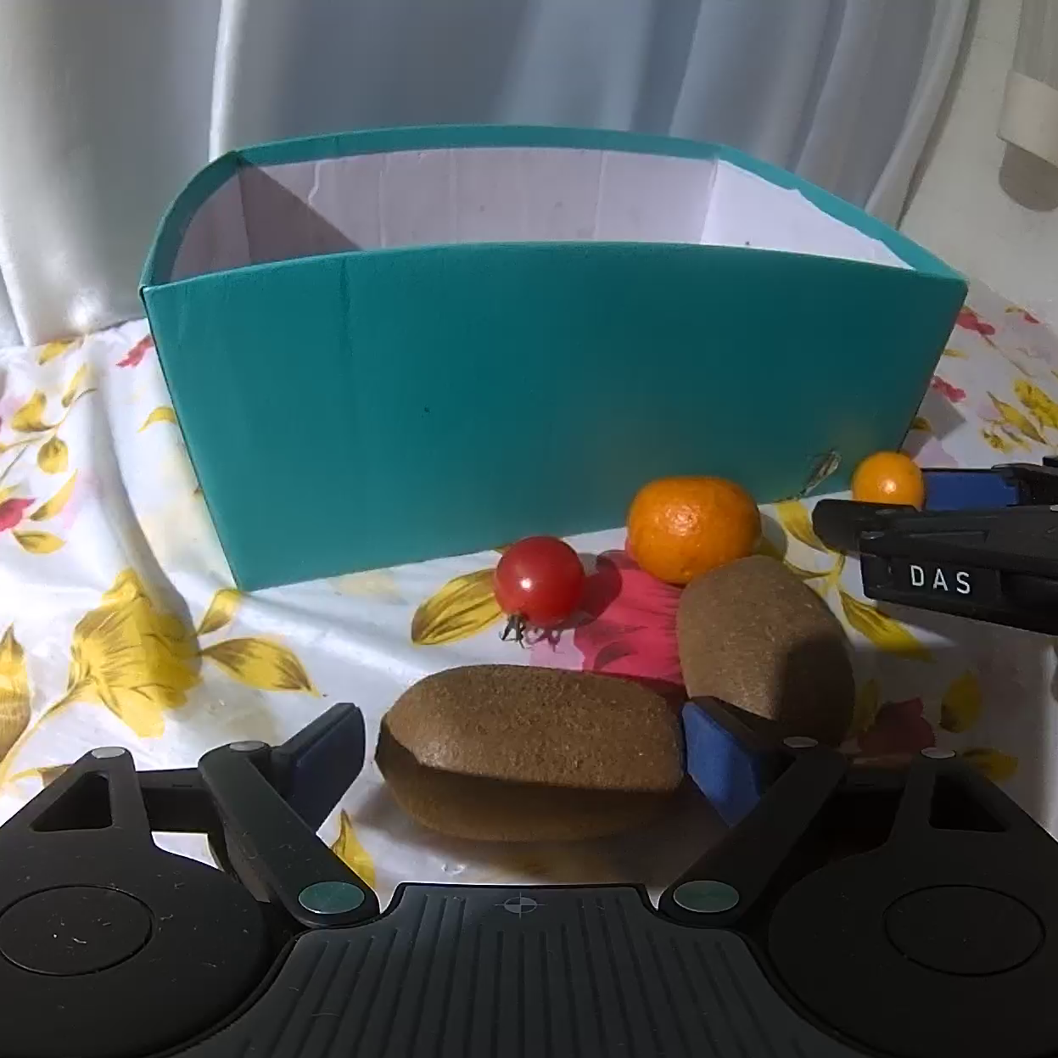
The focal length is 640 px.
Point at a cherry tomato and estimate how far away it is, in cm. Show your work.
Location: (537, 584)
Opposite edges: (535, 536), (543, 629)
Span in pixels = sqrt((543 - 535)^2 + (629 - 536)^2) = 93 px
Real span: about 2.8 cm
Distance from the camera = focal length * real span / span in pixels = 640 * 2.8 / 93 = 19.3 cm
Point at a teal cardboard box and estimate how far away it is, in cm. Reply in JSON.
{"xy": [428, 342], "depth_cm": 15.3}
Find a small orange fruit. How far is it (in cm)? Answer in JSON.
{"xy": [687, 526], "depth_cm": 18.8}
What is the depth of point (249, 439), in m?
0.16
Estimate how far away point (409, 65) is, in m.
0.31
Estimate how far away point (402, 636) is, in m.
0.19
